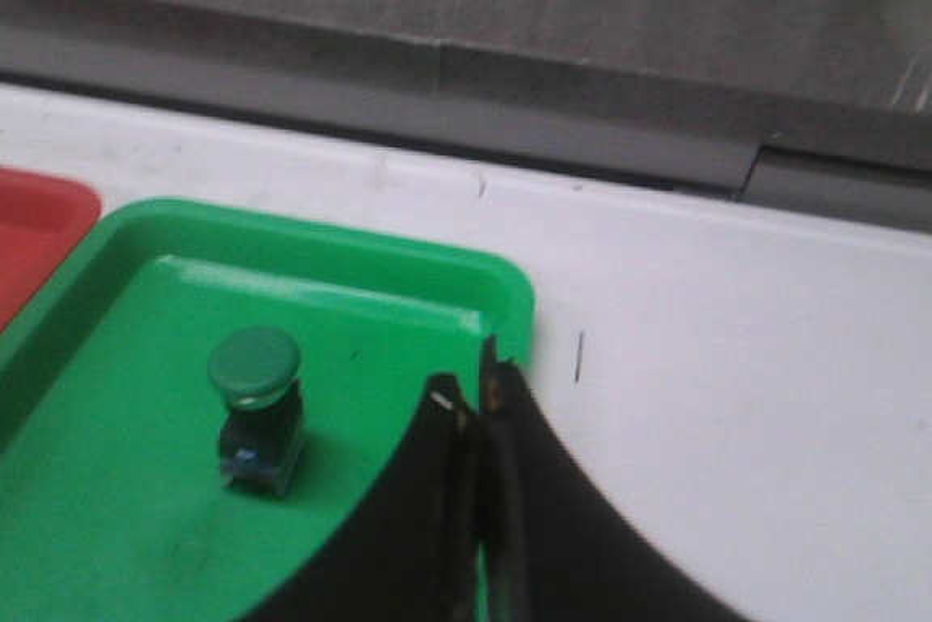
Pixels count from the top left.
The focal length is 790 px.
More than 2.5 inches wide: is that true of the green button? No.
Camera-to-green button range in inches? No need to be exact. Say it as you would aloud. Thirteen inches.
